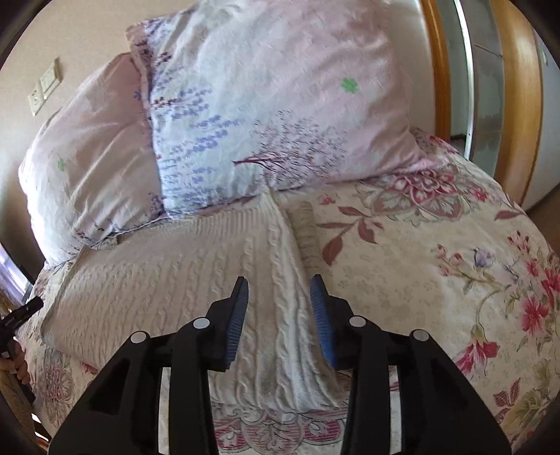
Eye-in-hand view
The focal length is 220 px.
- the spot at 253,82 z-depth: 22.3 cm
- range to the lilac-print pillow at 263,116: 23.6 cm
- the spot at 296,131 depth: 23.8 cm
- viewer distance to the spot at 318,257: 20.0 cm
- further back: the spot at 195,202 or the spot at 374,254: the spot at 195,202
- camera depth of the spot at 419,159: 26.7 cm
